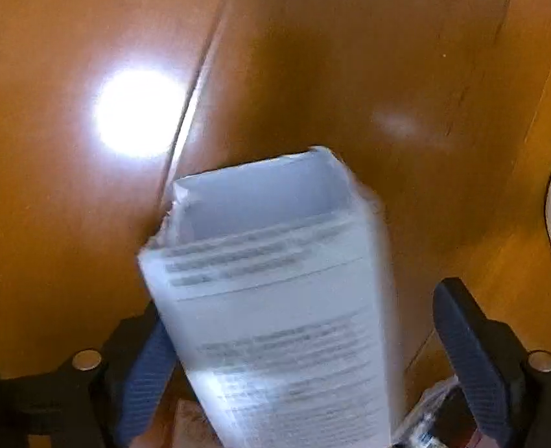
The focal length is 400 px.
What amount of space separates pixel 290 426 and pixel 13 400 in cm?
7.3

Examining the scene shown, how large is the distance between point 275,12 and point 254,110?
35mm

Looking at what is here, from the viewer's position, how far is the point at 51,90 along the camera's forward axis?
125 millimetres

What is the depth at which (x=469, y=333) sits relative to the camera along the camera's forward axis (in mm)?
86

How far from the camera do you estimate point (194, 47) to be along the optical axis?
12.3 centimetres

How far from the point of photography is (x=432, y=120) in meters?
0.137

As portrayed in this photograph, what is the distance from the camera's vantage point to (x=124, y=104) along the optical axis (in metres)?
0.129

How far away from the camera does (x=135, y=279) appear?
15.4 centimetres

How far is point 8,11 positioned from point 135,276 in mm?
118

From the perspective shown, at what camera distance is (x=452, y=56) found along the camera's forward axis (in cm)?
12.8

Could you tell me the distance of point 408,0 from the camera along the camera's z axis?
0.394ft

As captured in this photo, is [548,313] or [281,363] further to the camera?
[548,313]

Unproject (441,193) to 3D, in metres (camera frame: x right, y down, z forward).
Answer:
(0.066, -0.011, 0.149)

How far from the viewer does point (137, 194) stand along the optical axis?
14.0 cm

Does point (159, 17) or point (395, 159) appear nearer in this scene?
point (159, 17)

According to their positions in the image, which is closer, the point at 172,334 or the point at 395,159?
the point at 172,334

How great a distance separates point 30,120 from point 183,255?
0.315ft

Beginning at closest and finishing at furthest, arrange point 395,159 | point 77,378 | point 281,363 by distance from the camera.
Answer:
point 77,378
point 281,363
point 395,159

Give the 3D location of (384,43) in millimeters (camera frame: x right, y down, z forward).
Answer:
(38, -63, 126)

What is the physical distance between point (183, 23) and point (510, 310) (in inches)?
7.73

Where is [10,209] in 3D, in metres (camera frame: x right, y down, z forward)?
(-0.112, -0.002, 0.140)

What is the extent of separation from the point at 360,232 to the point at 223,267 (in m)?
0.031

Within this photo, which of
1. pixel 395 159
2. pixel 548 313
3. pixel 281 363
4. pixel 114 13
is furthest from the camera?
pixel 548 313
